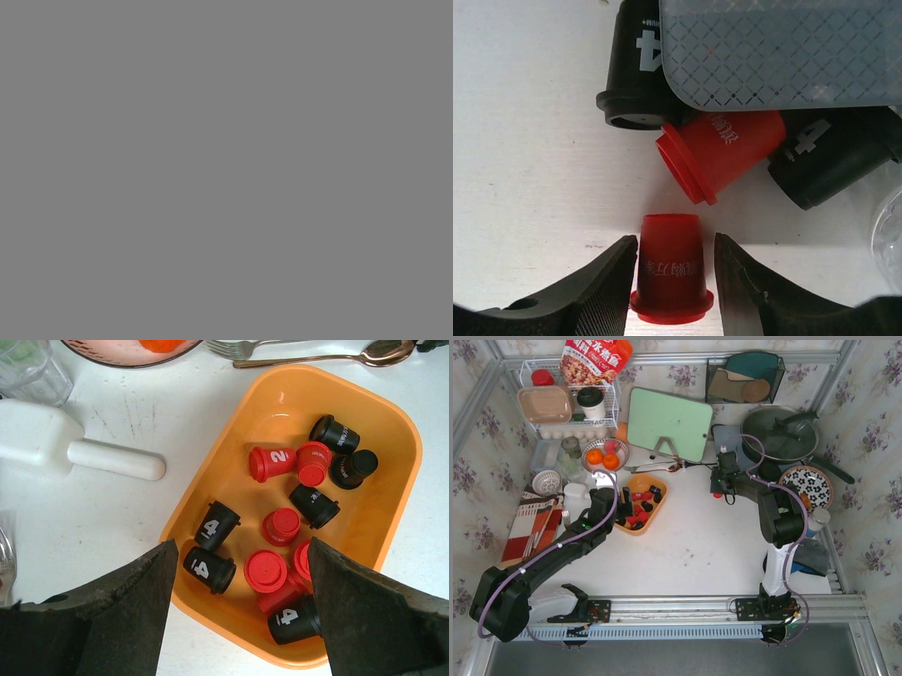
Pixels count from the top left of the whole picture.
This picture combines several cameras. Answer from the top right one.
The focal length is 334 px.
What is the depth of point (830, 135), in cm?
11.4
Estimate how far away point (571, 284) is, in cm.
9.0
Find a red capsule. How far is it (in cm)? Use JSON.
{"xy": [671, 266], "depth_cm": 13.6}
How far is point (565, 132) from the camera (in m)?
0.15
